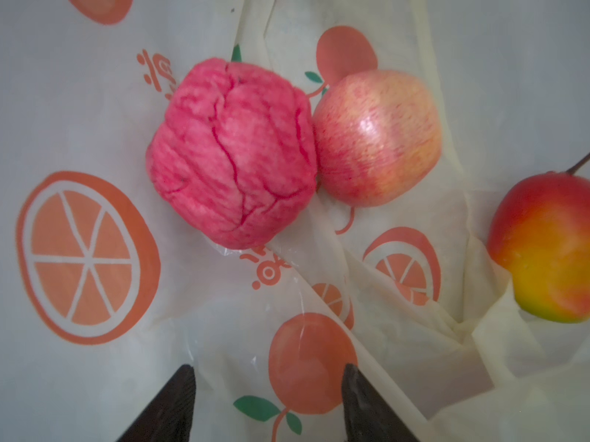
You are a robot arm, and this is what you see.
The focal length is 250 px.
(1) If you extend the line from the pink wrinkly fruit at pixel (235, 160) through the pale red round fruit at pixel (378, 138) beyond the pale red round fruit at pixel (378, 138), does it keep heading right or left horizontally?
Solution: Right
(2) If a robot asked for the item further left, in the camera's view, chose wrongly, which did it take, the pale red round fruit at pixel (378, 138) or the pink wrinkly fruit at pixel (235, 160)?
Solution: The pale red round fruit
